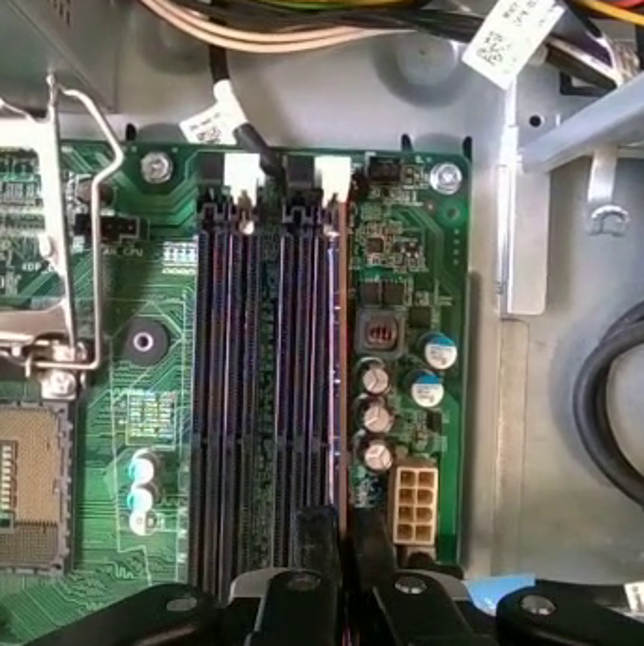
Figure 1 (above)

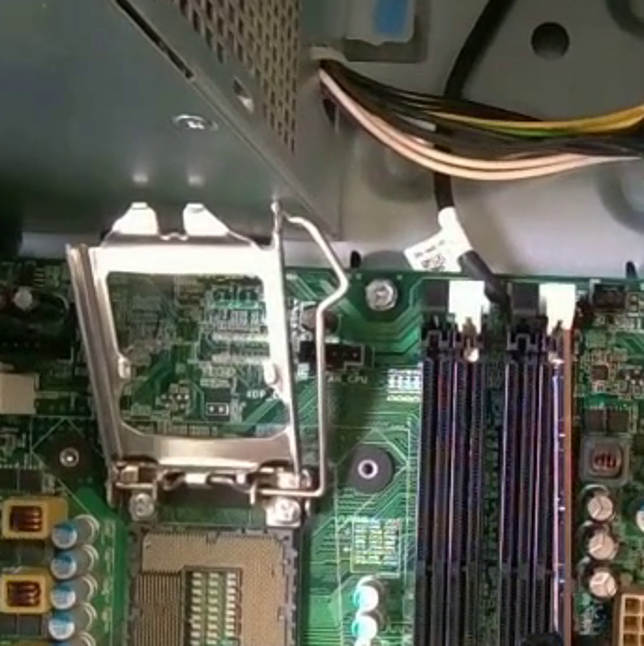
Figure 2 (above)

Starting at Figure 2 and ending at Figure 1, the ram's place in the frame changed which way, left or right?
left
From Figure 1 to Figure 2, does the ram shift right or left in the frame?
right
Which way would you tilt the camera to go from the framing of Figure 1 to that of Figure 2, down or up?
up
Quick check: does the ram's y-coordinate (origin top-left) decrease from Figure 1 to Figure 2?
no
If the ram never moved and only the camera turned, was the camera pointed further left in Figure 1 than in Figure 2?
no
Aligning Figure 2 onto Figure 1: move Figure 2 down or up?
up
